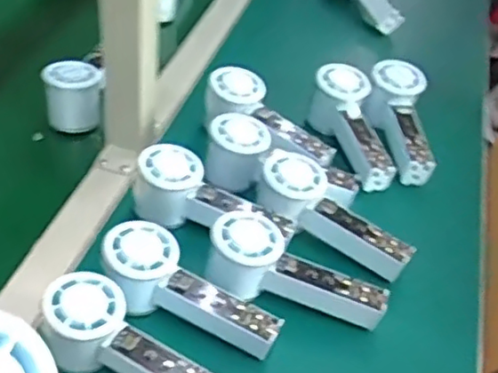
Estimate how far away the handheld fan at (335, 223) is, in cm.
57.4
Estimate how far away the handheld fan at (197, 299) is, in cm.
50.3
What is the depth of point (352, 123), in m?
0.654
